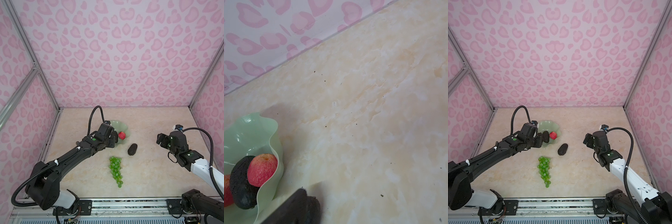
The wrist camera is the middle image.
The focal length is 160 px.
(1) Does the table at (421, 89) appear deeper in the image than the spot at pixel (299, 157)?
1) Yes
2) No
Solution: 2)
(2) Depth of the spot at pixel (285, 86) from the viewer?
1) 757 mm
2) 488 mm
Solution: 2)
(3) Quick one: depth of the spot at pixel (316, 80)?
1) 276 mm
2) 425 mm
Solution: 2)
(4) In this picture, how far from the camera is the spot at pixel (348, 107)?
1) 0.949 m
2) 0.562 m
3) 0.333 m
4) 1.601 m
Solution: 3)
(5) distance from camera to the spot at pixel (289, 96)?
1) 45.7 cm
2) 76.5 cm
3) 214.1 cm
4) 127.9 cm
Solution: 1)
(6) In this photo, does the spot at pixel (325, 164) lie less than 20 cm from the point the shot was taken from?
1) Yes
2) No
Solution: 2)
